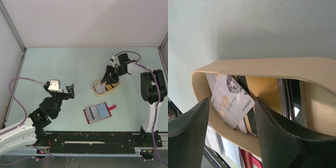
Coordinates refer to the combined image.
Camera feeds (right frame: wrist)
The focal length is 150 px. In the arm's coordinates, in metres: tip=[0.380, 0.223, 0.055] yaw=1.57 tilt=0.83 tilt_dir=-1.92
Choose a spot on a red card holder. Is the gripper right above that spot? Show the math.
Red card holder: at (248, 159)
Spot straight below the gripper: (242, 94)
Error right in the picture ≈ 0.000 m
Error up in the picture ≈ -0.173 m
Picture right, in the arm's axes = (cos(yaw), sin(yaw)) = (cos(1.57), sin(1.57)) = (0.001, 1.000)
Picture up, in the arm's axes = (-sin(yaw), cos(yaw)) = (-1.000, 0.001)
Move = error right × picture right + error up × picture up = 0.000 × (0.001, 1.000) + (-0.173) × (-1.000, 0.001) = (0.173, 0.000) m
Goal = tip + move = (0.380, 0.223) + (0.173, 0.000) = (0.553, 0.223) m
Length of the move = √(0.173² + 0.000²) = 0.173 m
Lined up (within 0.02 m)? 0.173 ≥ 0.02, so no
